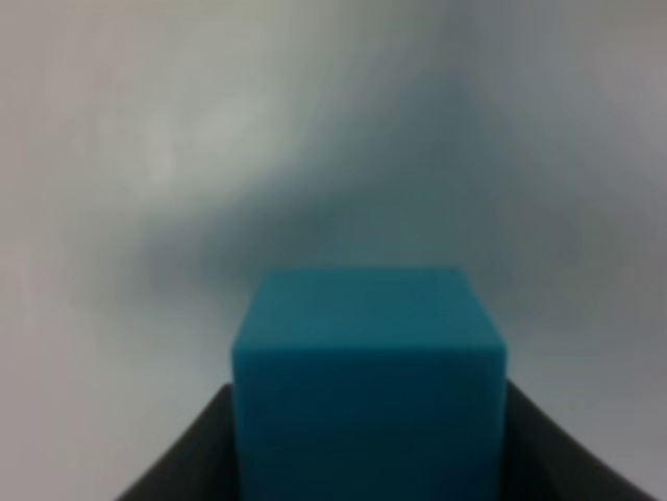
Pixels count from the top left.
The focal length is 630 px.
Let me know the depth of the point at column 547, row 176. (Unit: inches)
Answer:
6.9 inches.
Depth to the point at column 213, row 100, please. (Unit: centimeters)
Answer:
17.0 centimeters.
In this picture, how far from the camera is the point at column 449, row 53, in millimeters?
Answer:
169 millimeters.
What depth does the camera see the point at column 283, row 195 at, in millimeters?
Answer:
177 millimeters.
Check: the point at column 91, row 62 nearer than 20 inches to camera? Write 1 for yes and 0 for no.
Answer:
1
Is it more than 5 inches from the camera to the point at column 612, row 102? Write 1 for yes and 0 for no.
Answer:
1
